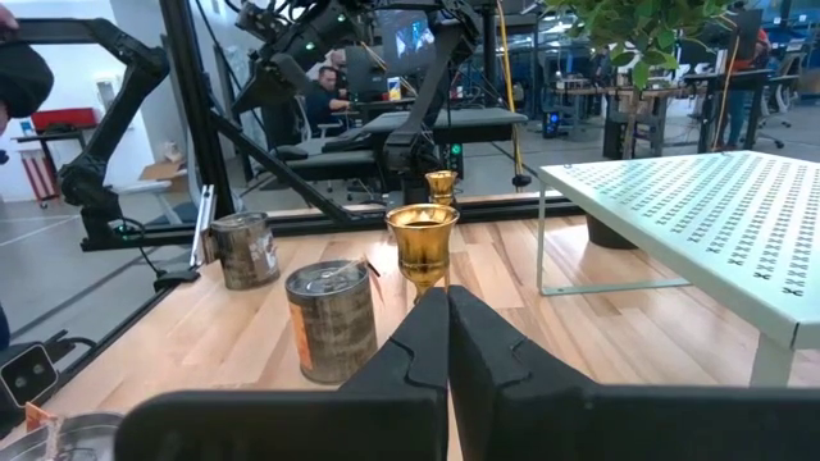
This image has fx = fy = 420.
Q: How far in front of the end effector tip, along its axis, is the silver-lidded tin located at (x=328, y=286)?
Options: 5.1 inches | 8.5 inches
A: 8.5 inches
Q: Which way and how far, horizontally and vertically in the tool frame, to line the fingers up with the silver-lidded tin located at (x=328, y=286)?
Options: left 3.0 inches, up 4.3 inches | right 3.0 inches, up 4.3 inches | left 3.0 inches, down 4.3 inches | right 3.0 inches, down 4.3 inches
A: left 3.0 inches, down 4.3 inches
